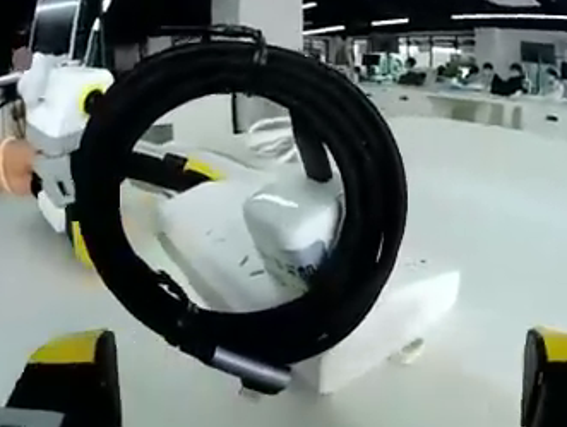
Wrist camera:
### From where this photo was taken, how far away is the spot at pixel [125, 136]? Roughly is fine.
9 cm.

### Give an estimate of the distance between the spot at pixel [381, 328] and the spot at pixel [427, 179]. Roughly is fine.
28 cm.

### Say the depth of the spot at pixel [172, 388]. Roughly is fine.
14 cm.

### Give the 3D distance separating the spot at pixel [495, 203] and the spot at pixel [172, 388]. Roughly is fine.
31 cm.

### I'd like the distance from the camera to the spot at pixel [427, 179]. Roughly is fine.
39 cm.

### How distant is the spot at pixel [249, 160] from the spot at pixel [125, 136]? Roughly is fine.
41 cm.

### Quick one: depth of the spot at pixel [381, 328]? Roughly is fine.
14 cm.

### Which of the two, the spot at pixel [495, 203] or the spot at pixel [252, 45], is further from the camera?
The spot at pixel [495, 203].

